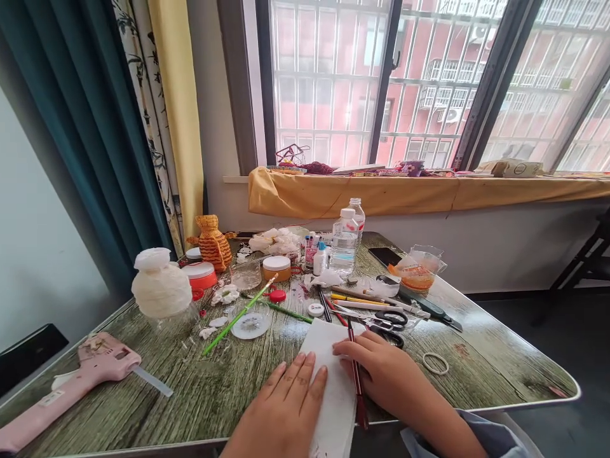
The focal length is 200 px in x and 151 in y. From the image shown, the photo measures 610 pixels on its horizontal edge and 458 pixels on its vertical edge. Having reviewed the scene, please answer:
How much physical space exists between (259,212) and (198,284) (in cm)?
33.2

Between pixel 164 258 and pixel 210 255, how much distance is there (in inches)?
7.62

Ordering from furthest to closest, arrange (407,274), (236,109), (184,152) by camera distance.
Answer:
1. (236,109)
2. (184,152)
3. (407,274)

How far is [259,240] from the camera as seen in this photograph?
0.547 meters

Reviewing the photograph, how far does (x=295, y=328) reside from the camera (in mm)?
341

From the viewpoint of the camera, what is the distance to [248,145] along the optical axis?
66.5 cm

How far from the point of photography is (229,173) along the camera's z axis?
705 millimetres

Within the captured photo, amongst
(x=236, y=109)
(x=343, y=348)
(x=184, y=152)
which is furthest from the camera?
(x=236, y=109)

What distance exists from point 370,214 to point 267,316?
60.8 cm

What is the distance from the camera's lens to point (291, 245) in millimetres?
536

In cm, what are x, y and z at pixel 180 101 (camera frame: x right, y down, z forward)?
(-28.6, -39.0, 47.5)

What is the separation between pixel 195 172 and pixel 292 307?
0.557m

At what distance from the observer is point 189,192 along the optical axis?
0.583m

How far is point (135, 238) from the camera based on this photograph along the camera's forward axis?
588 millimetres

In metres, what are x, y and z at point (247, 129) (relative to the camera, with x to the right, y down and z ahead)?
(-0.179, -0.415, 0.640)

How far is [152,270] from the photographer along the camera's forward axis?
27.8cm

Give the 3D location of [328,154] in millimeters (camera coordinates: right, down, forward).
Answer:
(161, -667, 1353)

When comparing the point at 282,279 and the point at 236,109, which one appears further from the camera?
the point at 236,109

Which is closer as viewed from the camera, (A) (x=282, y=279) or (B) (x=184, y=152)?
(A) (x=282, y=279)

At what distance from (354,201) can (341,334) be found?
1.373 feet

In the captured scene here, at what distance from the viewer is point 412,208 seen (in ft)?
2.545

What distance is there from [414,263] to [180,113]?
701 millimetres

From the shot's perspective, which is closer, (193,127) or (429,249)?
(429,249)
